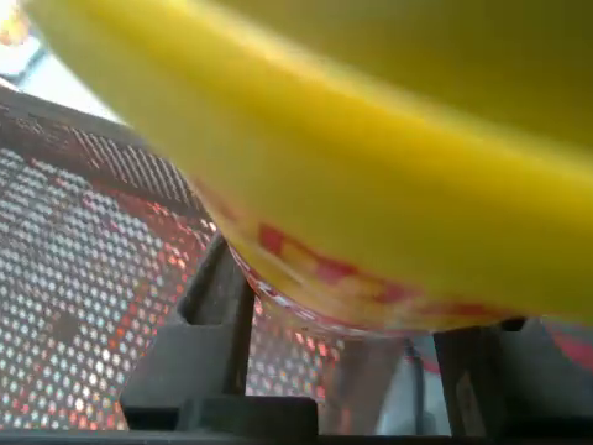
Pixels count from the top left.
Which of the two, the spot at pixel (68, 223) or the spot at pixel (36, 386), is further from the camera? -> The spot at pixel (68, 223).
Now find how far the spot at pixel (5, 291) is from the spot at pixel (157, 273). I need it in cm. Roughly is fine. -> 15 centimeters.
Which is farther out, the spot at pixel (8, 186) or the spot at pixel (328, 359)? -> The spot at pixel (8, 186).
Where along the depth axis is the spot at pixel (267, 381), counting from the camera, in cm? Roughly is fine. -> 34 centimeters.
